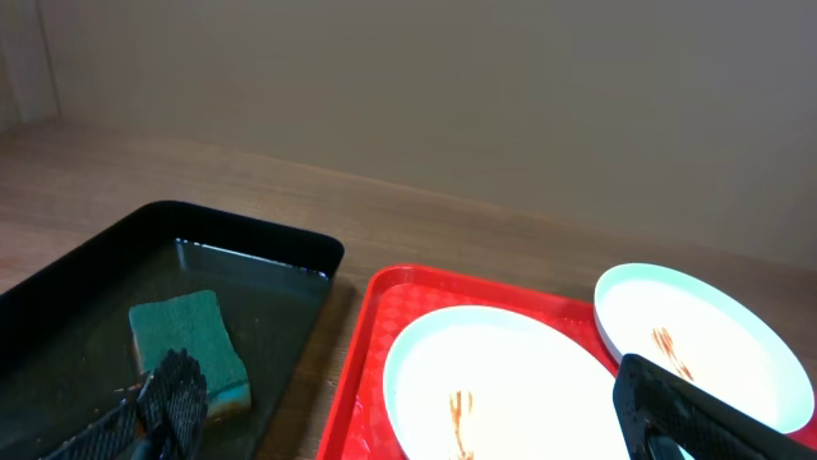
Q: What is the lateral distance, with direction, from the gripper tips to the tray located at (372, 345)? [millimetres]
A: Left 29 millimetres.
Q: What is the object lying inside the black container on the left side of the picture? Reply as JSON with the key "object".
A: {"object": "sponge"}
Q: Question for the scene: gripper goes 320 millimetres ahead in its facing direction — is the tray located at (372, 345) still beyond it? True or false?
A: False.
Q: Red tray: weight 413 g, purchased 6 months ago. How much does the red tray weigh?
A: 413 g
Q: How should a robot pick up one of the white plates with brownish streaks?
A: Grip it firmly by the rim and keep it level, without touching the streaks.
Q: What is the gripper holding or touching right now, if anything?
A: Nothing, it looks empty
